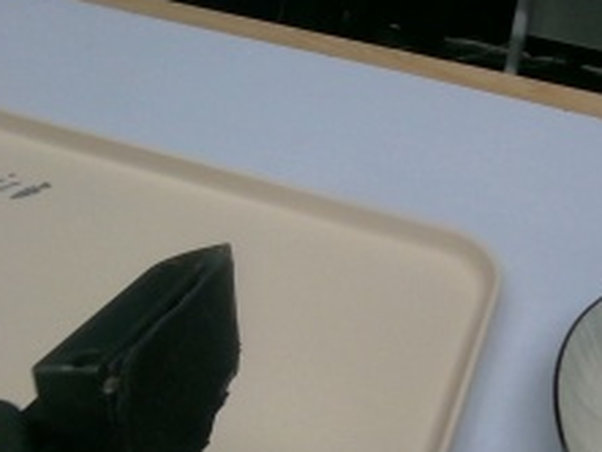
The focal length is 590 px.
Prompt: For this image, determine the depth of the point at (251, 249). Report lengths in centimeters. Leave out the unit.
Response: 30.1

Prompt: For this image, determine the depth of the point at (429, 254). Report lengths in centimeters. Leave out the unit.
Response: 29.3

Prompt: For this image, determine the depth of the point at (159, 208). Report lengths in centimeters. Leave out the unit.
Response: 33.1

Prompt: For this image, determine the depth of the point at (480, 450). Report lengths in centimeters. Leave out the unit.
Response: 20.5

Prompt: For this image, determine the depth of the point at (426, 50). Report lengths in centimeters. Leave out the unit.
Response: 211.5

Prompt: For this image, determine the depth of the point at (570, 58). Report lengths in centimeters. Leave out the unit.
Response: 199.0

